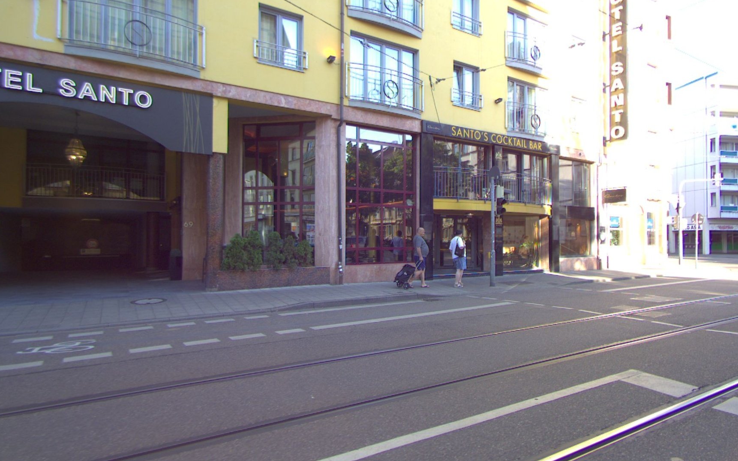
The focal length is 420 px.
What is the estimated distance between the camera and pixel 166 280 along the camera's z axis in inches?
479

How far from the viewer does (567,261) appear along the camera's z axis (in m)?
18.9

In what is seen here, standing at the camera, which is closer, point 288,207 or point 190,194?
point 190,194

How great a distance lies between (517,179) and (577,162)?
4.42m

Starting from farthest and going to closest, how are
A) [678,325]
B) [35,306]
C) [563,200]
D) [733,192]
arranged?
[733,192] → [563,200] → [35,306] → [678,325]

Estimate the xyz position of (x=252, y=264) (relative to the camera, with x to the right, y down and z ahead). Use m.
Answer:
(-3.17, 0.89, 11.58)

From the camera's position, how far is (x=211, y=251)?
11.1 metres

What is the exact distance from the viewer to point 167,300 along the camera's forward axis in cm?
932

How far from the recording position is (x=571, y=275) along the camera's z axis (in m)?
15.2

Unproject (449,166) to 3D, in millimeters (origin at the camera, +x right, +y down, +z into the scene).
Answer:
(3010, -2280, 15672)

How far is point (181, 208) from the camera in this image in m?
14.1

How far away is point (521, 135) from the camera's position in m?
17.0

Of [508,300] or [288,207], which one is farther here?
[288,207]

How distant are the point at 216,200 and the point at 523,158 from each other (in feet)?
42.0

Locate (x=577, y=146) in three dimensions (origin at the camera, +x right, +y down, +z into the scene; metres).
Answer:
(9.52, -3.70, 19.08)

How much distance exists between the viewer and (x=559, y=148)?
60.4 ft

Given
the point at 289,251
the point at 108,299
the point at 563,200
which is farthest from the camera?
the point at 563,200

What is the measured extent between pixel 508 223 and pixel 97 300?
1888cm

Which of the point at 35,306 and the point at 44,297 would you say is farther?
the point at 44,297

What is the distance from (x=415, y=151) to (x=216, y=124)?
21.5 ft

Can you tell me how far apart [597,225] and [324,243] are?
561 inches

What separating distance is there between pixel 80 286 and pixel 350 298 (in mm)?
6945

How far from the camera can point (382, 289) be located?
1098 centimetres
